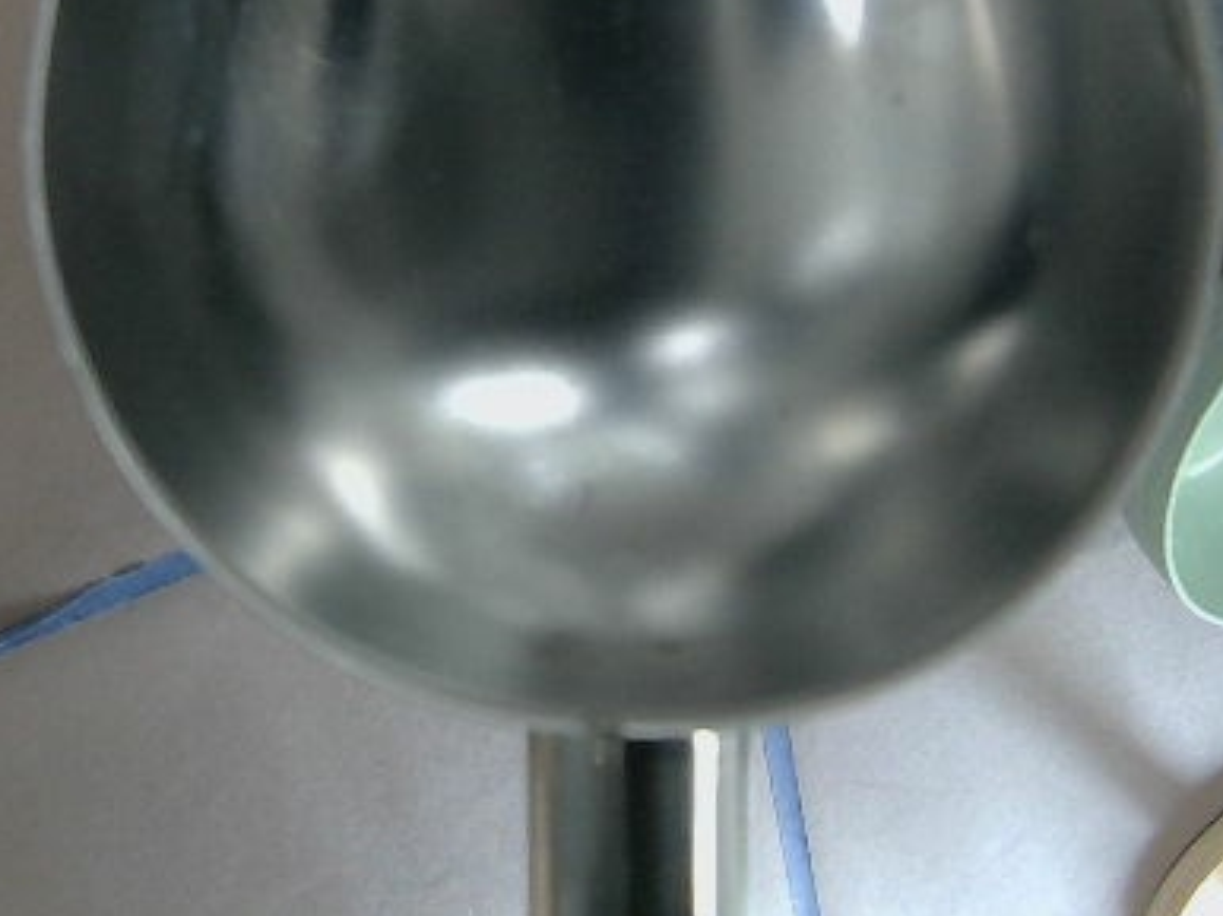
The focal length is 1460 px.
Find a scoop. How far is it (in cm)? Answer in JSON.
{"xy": [625, 141], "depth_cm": 14.6}
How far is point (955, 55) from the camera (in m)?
0.15
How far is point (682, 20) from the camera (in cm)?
14.5
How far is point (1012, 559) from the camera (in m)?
0.14
